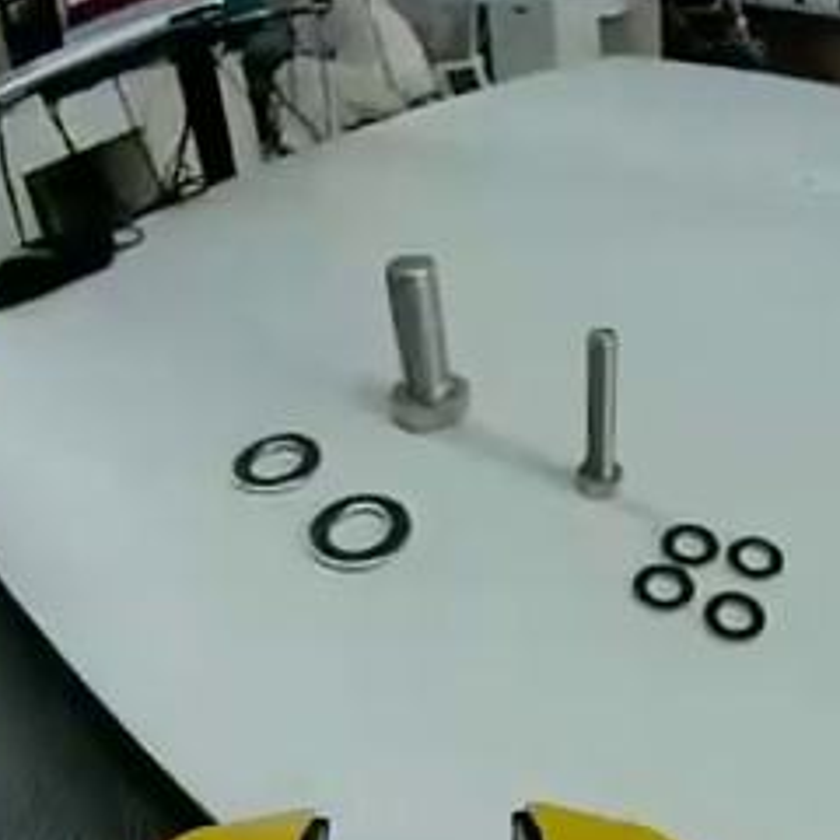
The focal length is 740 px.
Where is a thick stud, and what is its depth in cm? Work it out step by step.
Location: (425, 344)
Endpoints: (422, 255), (431, 427)
Apparent span = sqrt((431 - 422)**2 + (427 - 255)**2) = 172 px
True span ~ 6.7 cm
Depth = focal length * true span / apparent span = 740 * 6.7 / 172 = 28.8 cm
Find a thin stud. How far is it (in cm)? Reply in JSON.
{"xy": [600, 411], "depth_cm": 23.2}
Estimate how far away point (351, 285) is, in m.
0.417
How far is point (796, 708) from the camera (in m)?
0.171
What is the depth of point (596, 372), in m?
0.224
